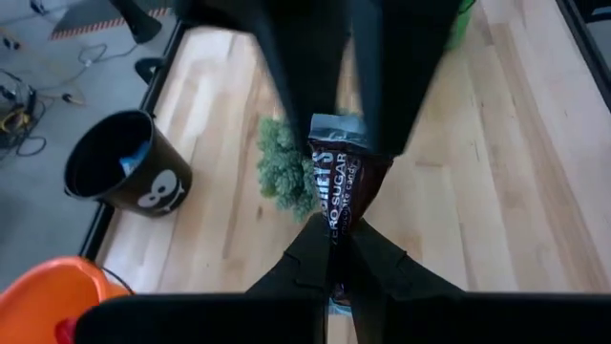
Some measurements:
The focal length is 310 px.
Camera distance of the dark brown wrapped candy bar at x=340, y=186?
9.2 centimetres.
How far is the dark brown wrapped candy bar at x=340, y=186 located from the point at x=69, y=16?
414.6 centimetres.
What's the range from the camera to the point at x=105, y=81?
232.6 centimetres.
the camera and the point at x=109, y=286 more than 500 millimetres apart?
No.
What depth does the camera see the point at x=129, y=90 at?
218.4 centimetres.
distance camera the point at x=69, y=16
306.8 centimetres.
